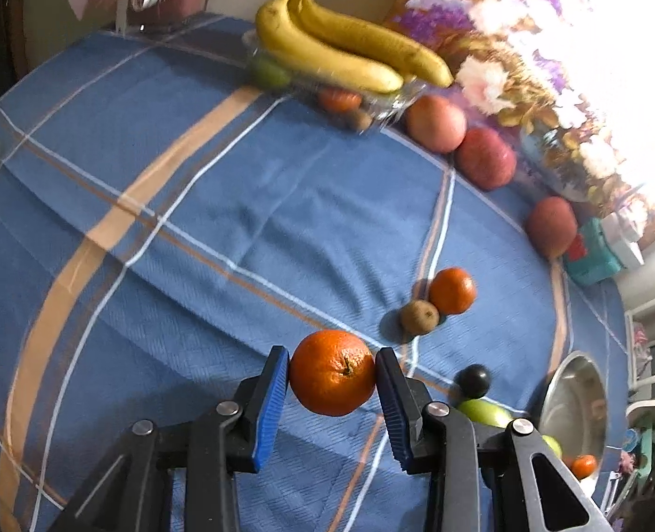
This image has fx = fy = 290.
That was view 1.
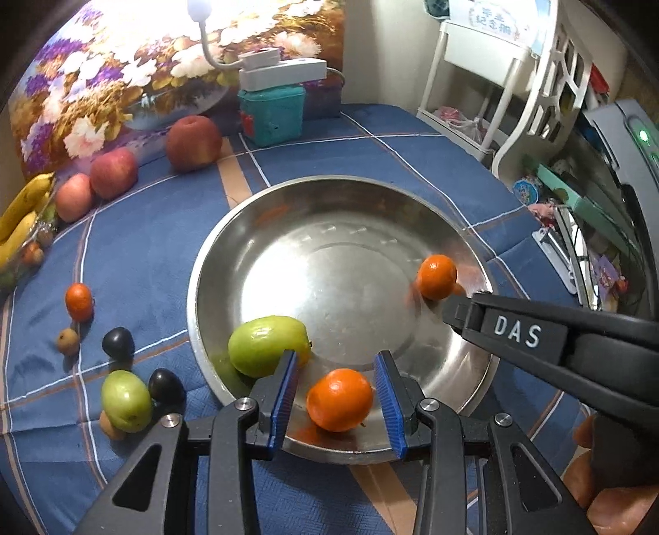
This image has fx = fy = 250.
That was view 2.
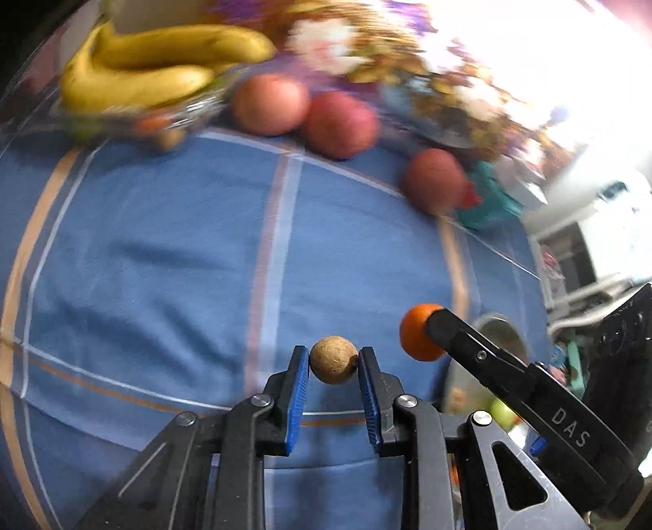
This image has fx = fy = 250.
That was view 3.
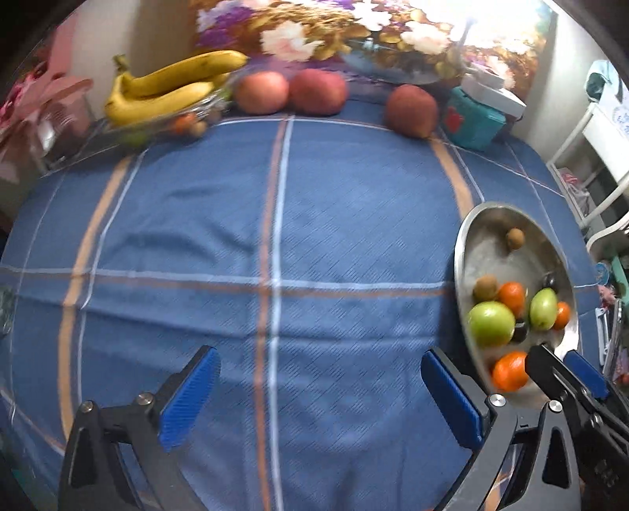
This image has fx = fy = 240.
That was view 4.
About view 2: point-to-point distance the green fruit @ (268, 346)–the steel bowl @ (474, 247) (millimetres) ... 189
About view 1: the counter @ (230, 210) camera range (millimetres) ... 193
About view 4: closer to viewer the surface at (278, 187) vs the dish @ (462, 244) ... dish @ (462, 244)
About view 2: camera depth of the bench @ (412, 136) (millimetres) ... 380
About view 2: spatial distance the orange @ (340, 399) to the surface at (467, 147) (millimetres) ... 563
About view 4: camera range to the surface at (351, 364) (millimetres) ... 167
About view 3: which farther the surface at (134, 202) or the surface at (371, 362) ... surface at (134, 202)
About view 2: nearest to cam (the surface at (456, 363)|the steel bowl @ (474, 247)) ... surface at (456, 363)
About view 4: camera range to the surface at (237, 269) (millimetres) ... 186
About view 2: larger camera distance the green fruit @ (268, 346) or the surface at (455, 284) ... surface at (455, 284)
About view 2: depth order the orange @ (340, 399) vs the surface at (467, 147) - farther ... surface at (467, 147)
